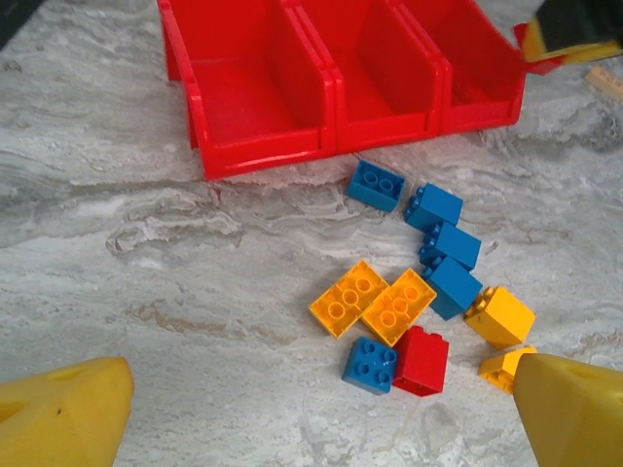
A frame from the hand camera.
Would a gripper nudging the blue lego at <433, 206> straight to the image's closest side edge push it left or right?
Right
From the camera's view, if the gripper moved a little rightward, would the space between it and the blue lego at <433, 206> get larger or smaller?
Smaller
